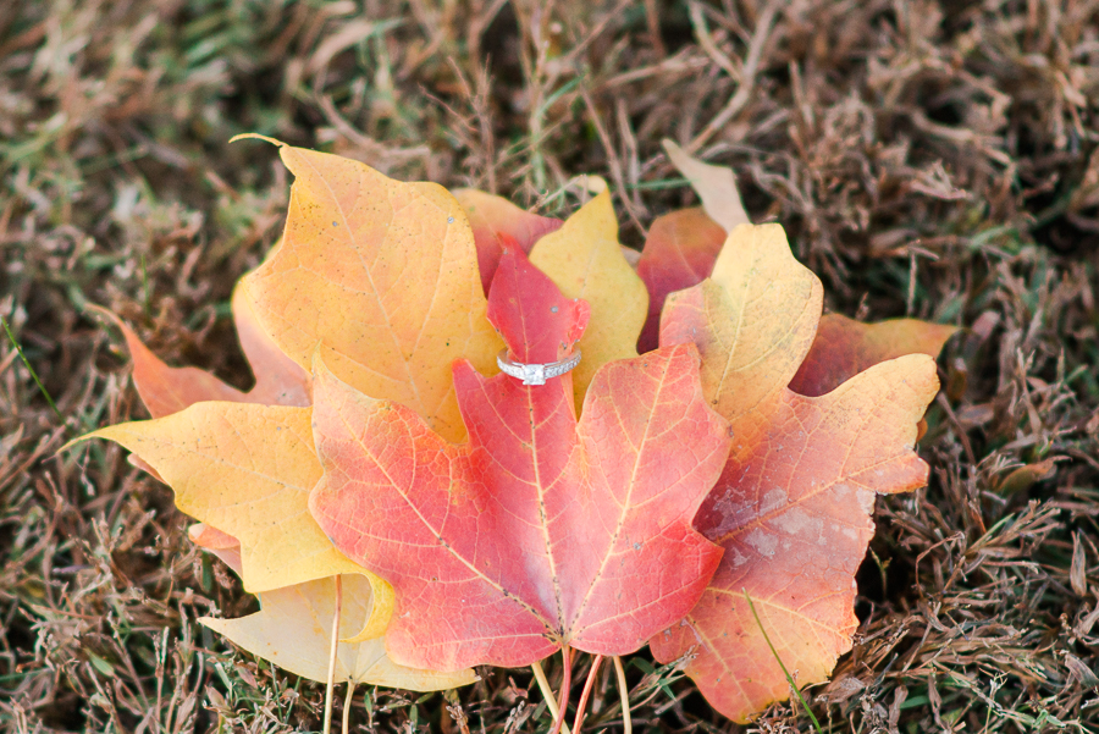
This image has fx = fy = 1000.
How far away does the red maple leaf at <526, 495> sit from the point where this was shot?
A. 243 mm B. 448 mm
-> A
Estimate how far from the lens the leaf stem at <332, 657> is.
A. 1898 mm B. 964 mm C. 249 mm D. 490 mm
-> C
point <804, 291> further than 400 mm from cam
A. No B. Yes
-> A
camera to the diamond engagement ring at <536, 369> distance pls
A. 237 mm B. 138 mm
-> A
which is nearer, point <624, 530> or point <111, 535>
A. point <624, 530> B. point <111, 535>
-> A
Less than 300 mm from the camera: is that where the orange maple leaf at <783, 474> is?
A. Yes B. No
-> A
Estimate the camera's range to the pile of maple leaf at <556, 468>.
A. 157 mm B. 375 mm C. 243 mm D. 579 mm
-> C
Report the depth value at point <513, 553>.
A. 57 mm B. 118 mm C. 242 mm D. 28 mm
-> C
